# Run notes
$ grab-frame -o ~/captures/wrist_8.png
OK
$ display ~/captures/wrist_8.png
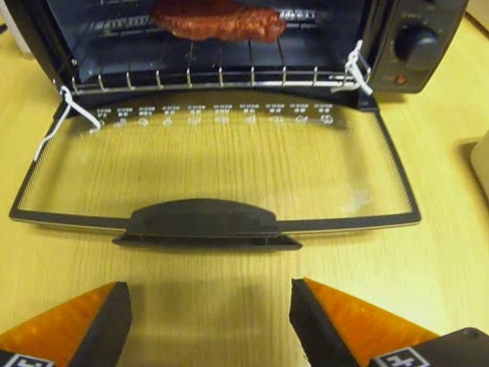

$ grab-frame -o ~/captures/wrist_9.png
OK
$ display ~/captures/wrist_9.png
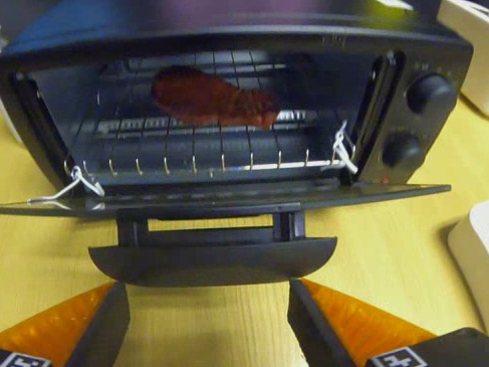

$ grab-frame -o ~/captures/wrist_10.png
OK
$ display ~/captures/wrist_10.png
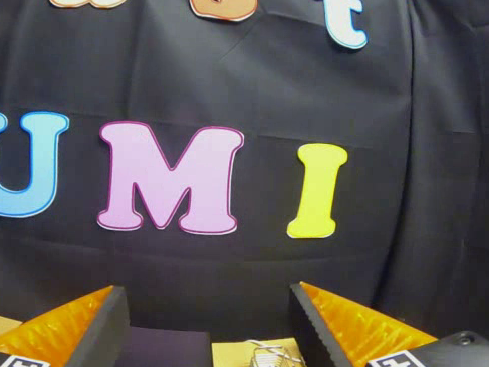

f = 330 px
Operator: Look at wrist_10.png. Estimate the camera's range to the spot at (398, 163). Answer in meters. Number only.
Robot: 1.027
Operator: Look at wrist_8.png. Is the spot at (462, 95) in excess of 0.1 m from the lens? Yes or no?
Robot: Yes
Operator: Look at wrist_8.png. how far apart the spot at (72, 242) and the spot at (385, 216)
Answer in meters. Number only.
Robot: 0.219
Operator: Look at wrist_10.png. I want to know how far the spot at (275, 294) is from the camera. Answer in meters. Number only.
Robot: 0.927
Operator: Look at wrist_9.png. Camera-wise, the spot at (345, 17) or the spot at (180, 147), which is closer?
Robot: spot at (345, 17)
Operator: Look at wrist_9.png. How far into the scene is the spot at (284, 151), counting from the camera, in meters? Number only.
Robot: 0.314
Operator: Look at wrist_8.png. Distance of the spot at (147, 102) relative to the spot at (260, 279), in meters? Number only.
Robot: 0.195
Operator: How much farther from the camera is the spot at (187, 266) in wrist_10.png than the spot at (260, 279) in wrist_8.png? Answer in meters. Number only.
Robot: 0.645
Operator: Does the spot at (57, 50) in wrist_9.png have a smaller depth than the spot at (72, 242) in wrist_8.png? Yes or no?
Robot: Yes
